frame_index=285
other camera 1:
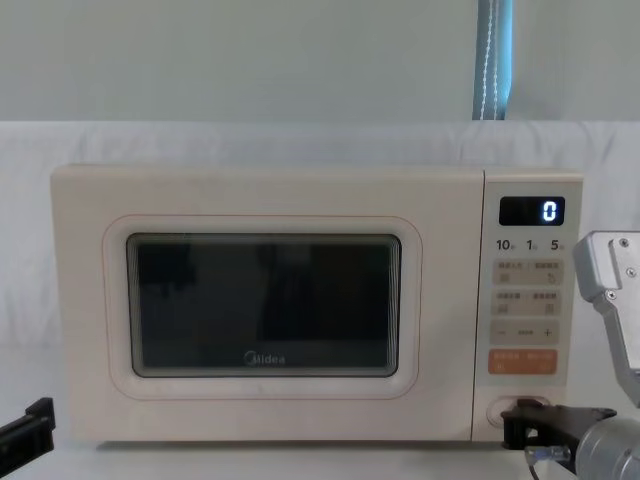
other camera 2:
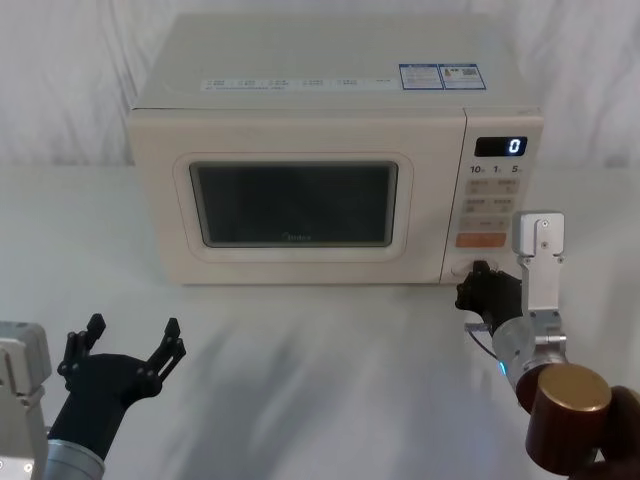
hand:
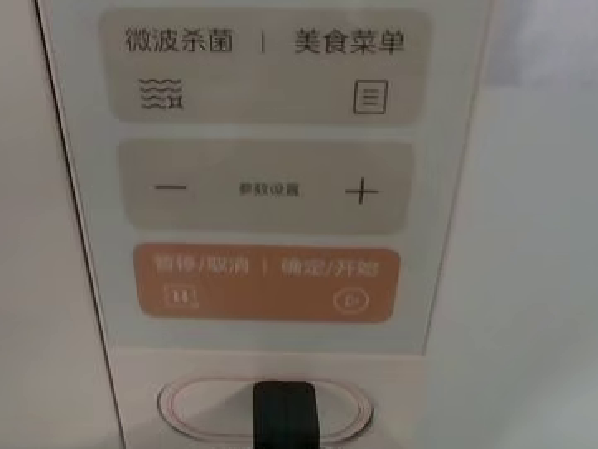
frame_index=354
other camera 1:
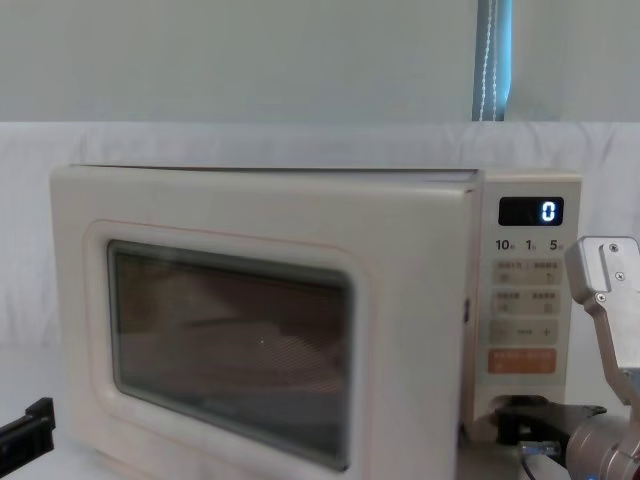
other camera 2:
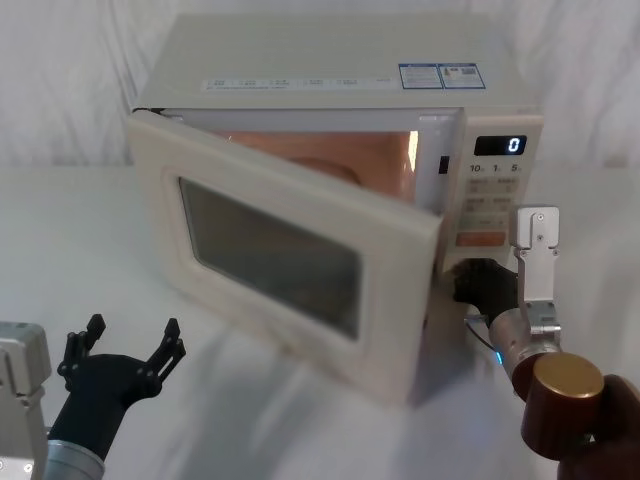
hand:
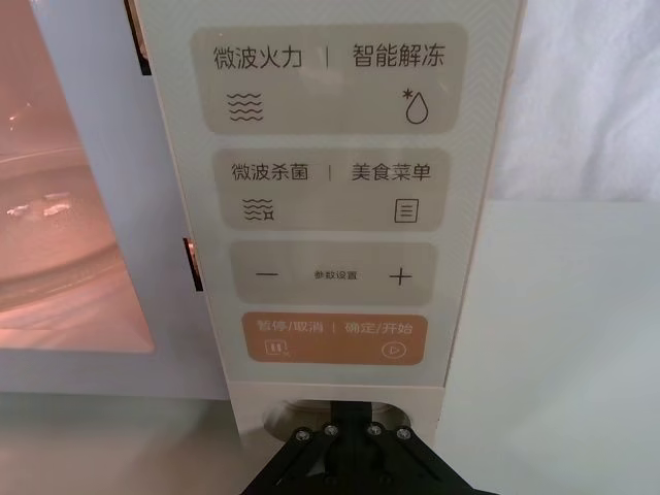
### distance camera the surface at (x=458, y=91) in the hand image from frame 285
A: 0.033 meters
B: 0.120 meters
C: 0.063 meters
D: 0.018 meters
B

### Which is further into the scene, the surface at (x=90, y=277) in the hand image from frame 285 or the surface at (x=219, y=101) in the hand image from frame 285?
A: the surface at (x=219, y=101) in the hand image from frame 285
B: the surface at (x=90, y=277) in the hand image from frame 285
B

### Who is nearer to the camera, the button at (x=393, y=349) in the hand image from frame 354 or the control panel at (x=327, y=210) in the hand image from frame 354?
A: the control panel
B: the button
A

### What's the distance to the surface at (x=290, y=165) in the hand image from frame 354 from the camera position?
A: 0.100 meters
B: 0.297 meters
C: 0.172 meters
A

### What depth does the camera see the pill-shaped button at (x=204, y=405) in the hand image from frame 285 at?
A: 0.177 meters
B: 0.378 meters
A

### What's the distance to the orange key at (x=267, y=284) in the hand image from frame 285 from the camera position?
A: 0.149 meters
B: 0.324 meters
A

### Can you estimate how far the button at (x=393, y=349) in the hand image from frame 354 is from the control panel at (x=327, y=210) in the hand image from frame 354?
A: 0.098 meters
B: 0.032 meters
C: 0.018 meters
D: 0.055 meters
D

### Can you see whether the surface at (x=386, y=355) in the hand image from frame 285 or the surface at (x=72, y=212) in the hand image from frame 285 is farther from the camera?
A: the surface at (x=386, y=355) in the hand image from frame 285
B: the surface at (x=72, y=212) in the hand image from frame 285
A

